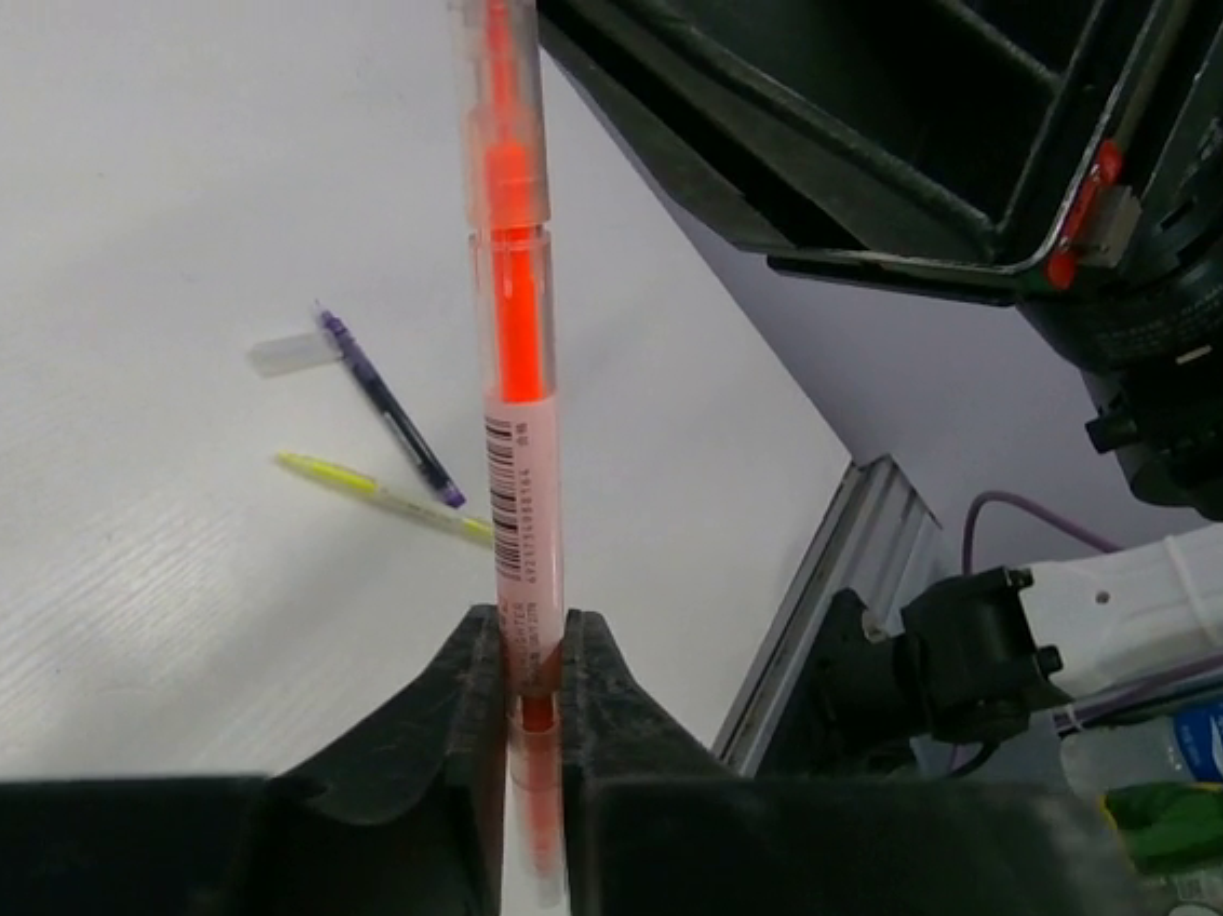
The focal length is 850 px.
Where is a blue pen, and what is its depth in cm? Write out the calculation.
Position in the image: (336, 329)
Edge pixels: (316, 303), (456, 506)
Size in the image = sqrt((456 - 316)^2 + (506 - 303)^2) = 247 px
Physical size: about 12.1 cm
Depth = focal length * physical size / size in the image = 850 * 12.1 / 247 = 41.6 cm
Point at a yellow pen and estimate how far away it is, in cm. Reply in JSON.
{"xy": [327, 474], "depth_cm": 37.8}
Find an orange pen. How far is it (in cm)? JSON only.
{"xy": [500, 37], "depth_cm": 9.1}
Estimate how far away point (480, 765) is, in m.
0.084
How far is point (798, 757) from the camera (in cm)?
50.4
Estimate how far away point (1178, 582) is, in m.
0.403
